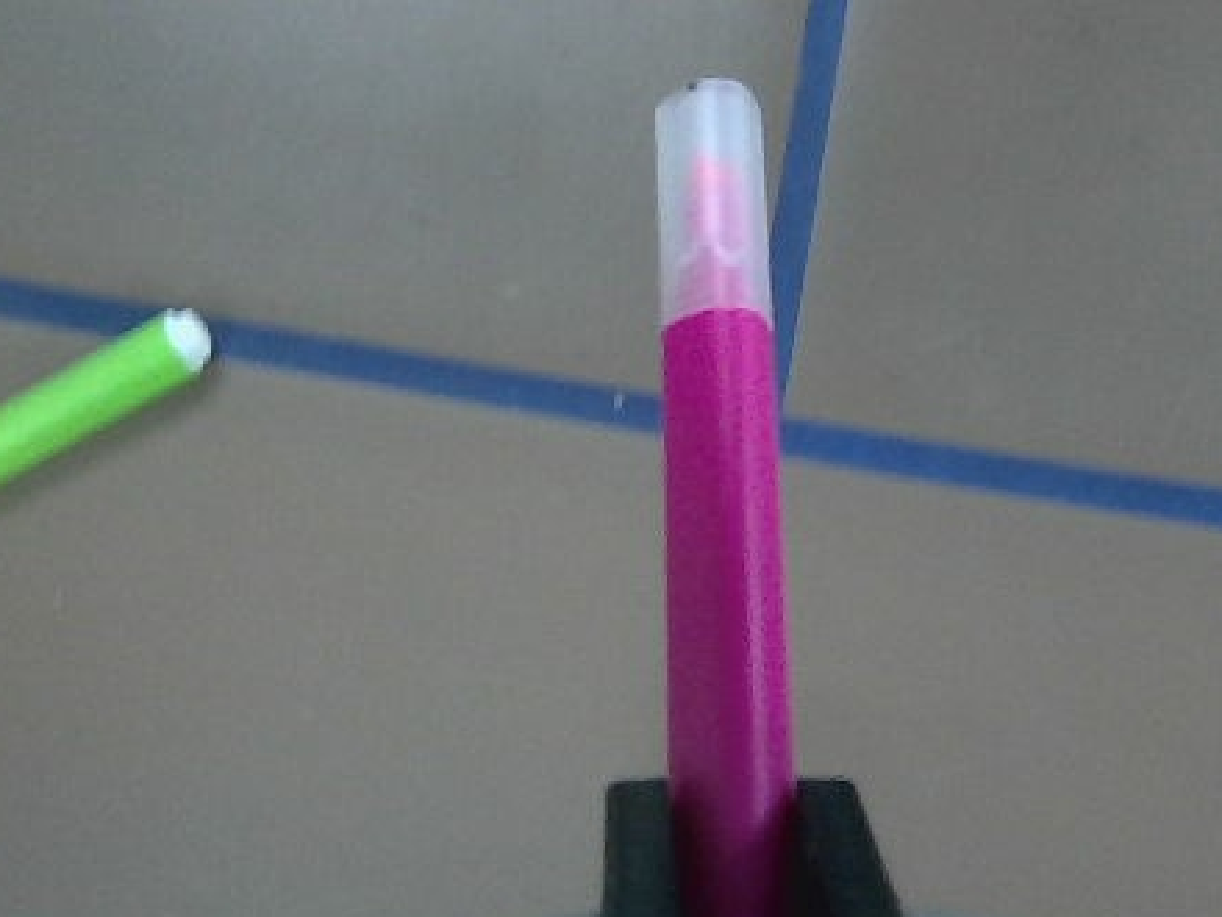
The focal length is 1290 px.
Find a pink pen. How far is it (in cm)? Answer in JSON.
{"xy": [731, 779], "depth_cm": 14.4}
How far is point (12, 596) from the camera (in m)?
0.326
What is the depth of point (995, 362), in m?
0.333
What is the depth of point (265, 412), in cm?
33.2
